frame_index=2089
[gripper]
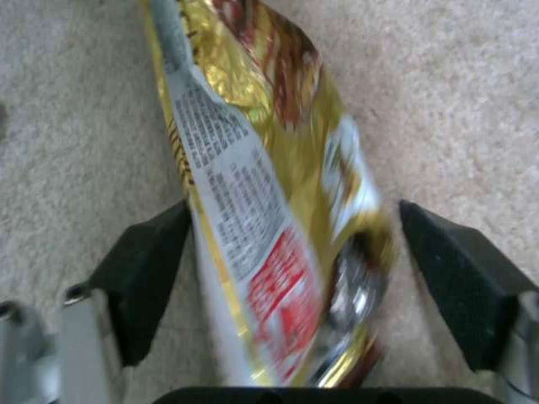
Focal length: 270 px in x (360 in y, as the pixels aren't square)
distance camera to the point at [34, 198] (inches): 5.5
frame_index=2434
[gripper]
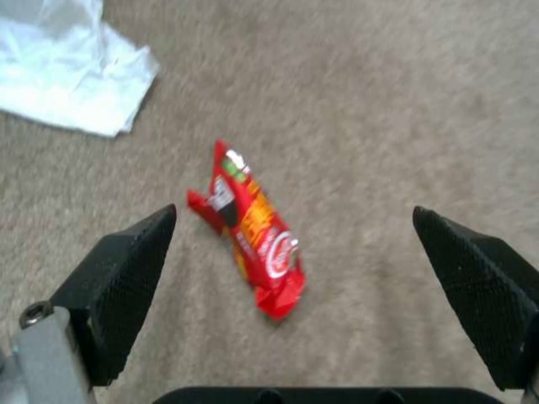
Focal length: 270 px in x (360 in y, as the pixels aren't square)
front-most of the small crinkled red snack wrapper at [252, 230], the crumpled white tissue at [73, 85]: small crinkled red snack wrapper
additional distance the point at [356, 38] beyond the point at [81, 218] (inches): 2.4
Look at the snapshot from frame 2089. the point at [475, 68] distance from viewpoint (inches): 5.8
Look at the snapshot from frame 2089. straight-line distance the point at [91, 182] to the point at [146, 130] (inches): 1.3
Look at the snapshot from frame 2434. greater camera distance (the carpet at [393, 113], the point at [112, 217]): carpet at [393, 113]
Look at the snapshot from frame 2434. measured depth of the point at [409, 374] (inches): 6.1
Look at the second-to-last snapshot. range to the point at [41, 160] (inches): 5.7
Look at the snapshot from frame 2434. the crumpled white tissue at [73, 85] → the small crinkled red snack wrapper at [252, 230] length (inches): 5.3
